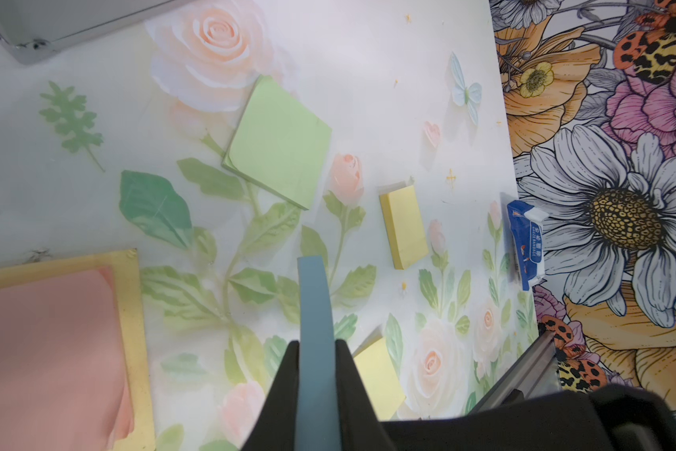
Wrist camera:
<question>how wide is the green square @ (276, 154), more than 11 cm?</question>
<answer>no</answer>
<question>how long the yellow square @ (403, 220) is?</question>
<answer>approximately 7.7 cm</answer>
<question>The green square @ (276, 154) and the blue gauze bandage packet @ (527, 216): distance?</question>
<answer>approximately 47.3 cm</answer>
<question>Work out how far the green square @ (276, 154) is from the camera's viewpoint.</question>
<answer>approximately 21.6 cm</answer>
